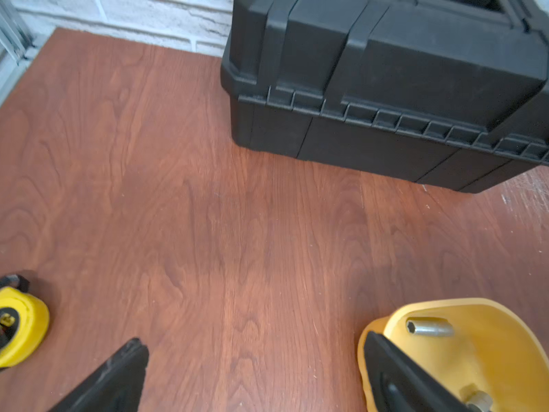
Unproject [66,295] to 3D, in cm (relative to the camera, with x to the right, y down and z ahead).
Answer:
(-21.4, 8.6, 22.1)

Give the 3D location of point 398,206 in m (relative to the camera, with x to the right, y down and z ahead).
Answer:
(0.179, 0.001, 0.348)

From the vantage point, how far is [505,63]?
0.220 metres

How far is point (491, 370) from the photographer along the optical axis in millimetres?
260

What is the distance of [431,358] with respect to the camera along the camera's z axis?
0.265 m

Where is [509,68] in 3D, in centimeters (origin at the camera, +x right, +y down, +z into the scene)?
(20.5, -11.3, 22.0)

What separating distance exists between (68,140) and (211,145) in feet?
0.622

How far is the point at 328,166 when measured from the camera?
354 mm

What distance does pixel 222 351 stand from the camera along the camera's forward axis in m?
0.230

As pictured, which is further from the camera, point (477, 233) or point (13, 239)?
point (477, 233)

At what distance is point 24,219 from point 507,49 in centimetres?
50.9

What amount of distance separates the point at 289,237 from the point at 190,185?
0.473 ft

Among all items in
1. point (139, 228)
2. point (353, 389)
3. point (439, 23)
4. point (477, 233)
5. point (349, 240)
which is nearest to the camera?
point (439, 23)

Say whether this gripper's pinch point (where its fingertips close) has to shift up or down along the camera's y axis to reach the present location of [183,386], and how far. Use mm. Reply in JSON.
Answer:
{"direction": "down", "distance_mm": 109}

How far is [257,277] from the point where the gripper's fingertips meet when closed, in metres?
0.176

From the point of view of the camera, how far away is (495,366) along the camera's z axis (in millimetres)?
257

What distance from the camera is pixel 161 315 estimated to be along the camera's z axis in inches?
9.11

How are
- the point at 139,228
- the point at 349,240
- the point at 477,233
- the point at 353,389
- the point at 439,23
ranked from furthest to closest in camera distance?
the point at 477,233 > the point at 349,240 > the point at 139,228 > the point at 353,389 > the point at 439,23

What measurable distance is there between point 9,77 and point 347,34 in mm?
521

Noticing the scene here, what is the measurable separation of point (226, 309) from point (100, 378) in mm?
192

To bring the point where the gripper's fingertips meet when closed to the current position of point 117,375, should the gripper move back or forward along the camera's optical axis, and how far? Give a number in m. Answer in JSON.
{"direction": "back", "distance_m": 0.028}

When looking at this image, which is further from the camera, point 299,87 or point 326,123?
point 326,123

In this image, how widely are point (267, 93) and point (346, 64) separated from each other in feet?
0.252

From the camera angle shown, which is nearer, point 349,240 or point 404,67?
point 404,67

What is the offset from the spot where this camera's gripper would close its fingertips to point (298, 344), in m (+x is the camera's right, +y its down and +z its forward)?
(0.032, 0.086, 0.153)

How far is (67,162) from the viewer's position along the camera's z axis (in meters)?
0.280

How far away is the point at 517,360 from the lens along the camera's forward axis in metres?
0.241
